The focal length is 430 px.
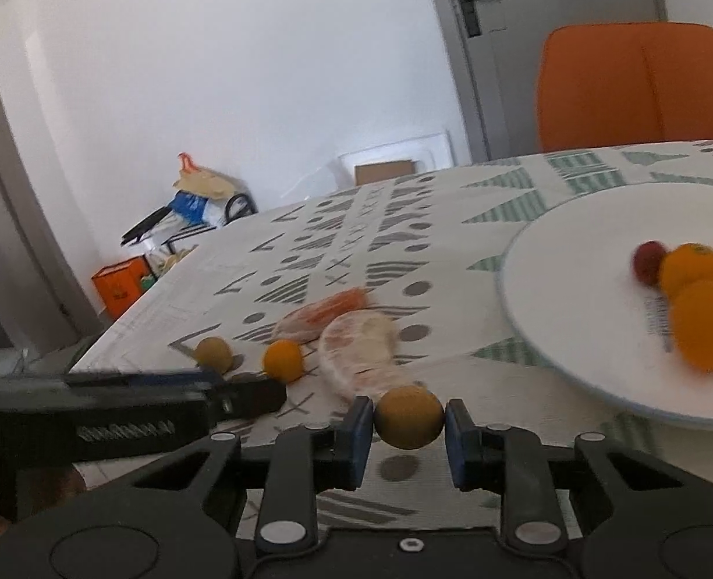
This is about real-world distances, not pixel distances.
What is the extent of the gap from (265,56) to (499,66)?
3.065 ft

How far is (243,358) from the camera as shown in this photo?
0.286 meters

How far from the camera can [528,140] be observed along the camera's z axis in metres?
1.502

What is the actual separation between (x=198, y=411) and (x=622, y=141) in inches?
28.11

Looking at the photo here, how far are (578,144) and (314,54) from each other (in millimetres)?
1303

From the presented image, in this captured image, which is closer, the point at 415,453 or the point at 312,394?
the point at 415,453

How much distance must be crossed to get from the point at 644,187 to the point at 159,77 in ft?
6.861

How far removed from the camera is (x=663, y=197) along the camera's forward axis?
0.227 meters

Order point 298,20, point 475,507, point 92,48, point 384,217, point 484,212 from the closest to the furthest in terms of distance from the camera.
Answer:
1. point 475,507
2. point 484,212
3. point 384,217
4. point 298,20
5. point 92,48

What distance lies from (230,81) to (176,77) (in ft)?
0.998

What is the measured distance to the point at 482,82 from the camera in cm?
144.4

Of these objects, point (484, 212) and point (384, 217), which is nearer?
point (484, 212)

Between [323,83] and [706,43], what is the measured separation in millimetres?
1398

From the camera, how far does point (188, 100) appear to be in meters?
1.761

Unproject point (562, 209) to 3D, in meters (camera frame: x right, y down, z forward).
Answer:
(0.127, -0.051, 0.246)

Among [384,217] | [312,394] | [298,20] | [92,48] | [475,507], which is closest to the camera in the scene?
[475,507]

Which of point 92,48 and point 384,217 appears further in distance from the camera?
point 92,48

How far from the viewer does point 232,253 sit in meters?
0.486

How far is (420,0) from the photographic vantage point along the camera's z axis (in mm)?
1339

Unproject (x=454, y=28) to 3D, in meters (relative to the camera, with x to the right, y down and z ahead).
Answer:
(0.329, -0.963, 1.358)

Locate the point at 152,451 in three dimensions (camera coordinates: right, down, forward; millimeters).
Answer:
(-74, 56, 136)

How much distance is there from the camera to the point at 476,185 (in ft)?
1.374

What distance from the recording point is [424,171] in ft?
5.477
